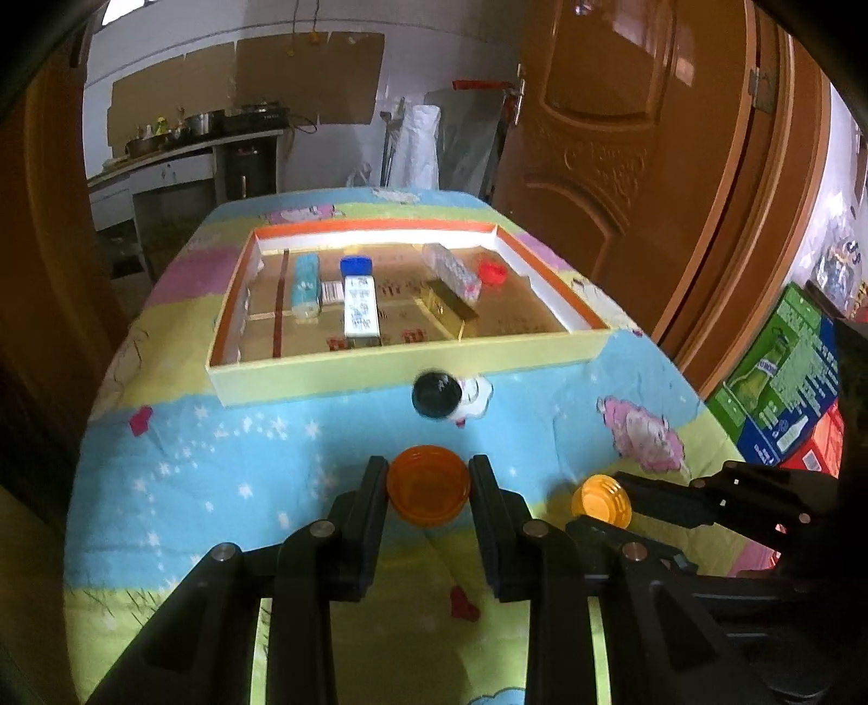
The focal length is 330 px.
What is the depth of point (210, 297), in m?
0.255
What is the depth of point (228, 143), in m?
1.067
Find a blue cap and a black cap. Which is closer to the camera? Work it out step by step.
Blue cap: pixel (351, 265), depth ≈ 28.4 cm
Black cap: pixel (435, 390), depth ≈ 19.8 cm
Comparison: 19.8 < 28.4
Closer: black cap
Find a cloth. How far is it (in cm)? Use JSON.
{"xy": [179, 473], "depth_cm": 14.1}
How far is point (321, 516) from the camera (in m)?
0.147
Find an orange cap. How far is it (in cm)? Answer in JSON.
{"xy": [426, 480], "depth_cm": 11.6}
